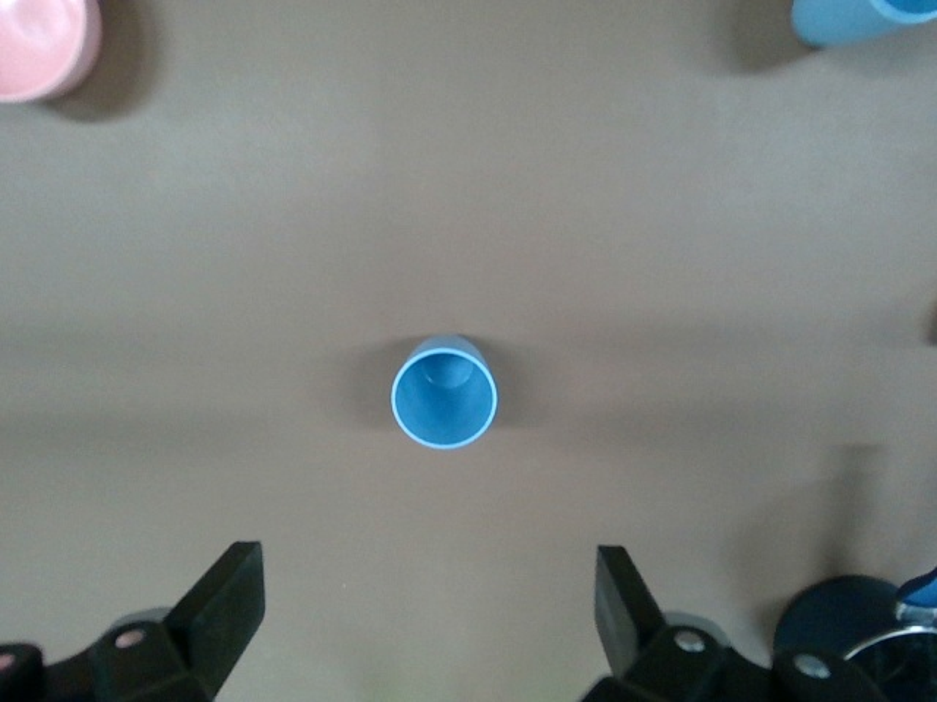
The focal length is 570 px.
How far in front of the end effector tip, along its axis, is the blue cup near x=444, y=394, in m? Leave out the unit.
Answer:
0.358
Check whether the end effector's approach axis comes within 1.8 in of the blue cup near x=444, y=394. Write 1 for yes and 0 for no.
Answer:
1
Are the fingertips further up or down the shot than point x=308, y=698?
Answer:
up
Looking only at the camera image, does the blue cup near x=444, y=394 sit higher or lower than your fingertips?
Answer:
higher
